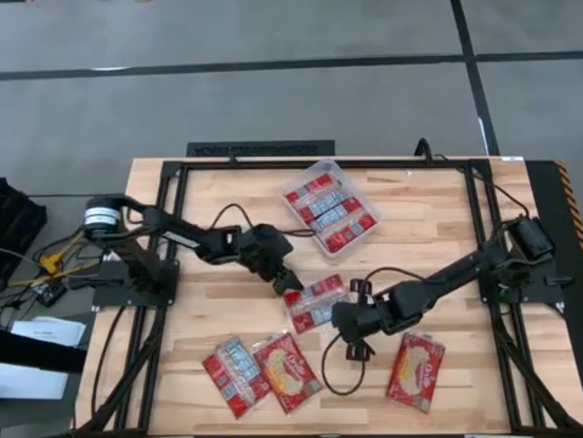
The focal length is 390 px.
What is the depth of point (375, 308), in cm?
76.6
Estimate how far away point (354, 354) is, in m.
0.835
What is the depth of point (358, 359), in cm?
83.9
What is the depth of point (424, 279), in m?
0.721
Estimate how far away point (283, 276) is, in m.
0.901
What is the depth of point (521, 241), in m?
0.677
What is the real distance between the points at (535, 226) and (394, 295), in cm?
27.6
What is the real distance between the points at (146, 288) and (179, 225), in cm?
27.5
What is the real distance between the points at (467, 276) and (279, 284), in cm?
41.9
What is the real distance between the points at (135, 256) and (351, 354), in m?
0.504
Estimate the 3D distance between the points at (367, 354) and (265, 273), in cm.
30.6
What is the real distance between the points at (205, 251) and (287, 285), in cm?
20.2
